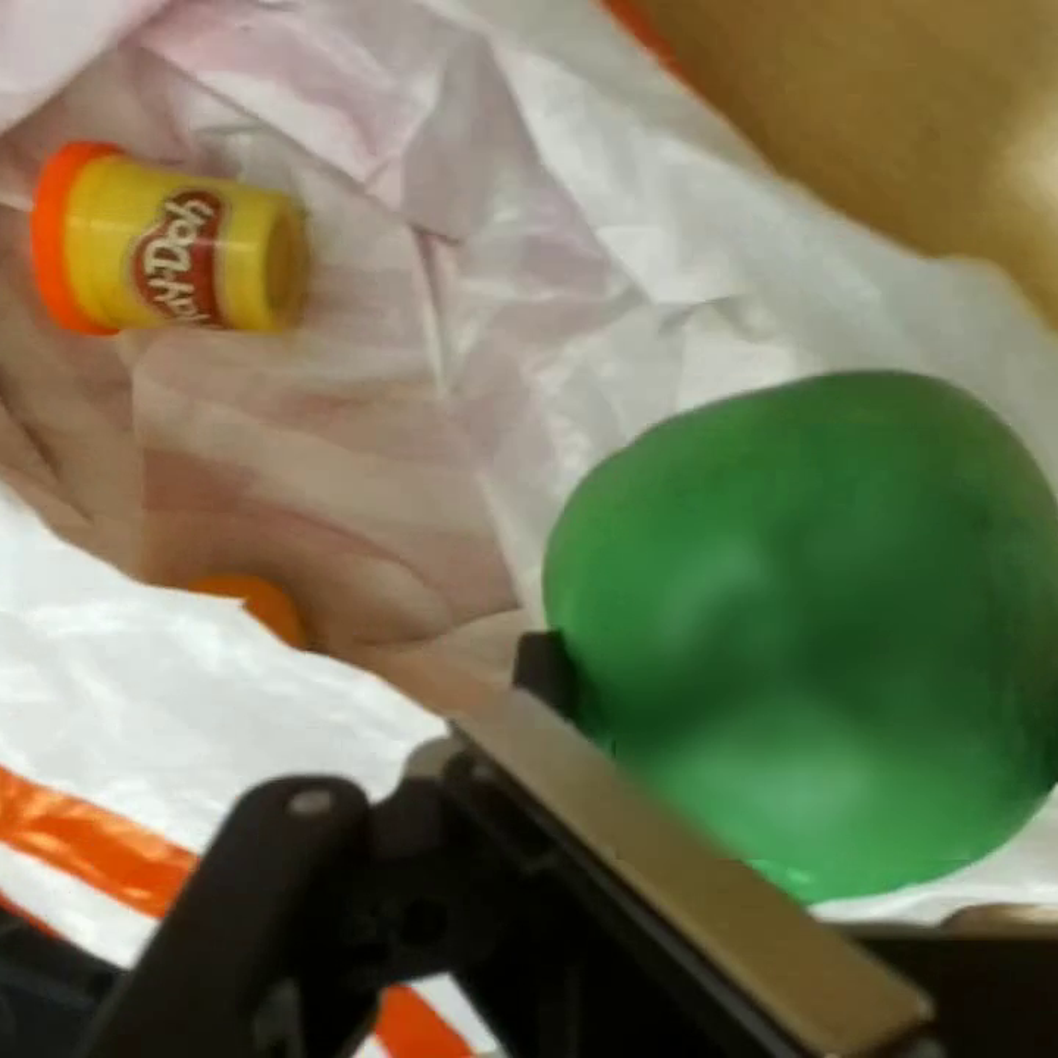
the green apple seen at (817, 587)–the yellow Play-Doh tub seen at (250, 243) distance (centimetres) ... 20.3
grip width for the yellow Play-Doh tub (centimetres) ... 4.0
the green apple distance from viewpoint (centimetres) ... 13.4
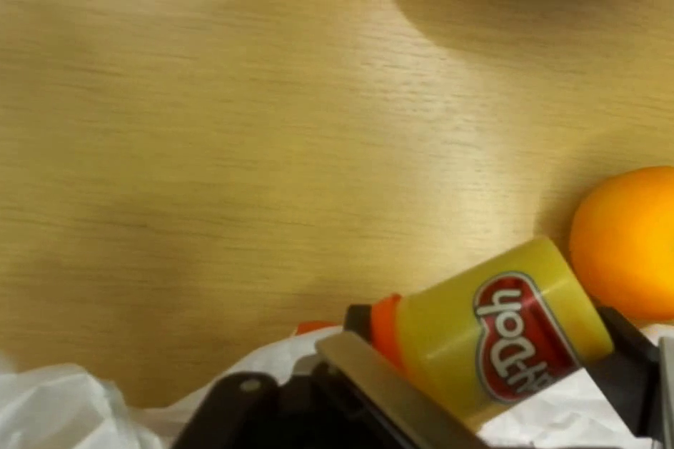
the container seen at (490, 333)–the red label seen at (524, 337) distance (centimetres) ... 0.8
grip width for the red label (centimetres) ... 2.1
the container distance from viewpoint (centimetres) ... 13.6
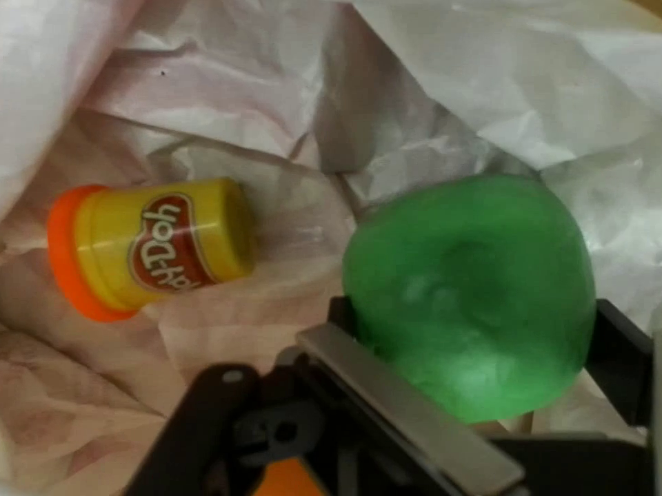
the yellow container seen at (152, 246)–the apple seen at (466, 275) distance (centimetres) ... 10.6
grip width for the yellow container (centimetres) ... 4.1
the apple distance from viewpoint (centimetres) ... 13.2
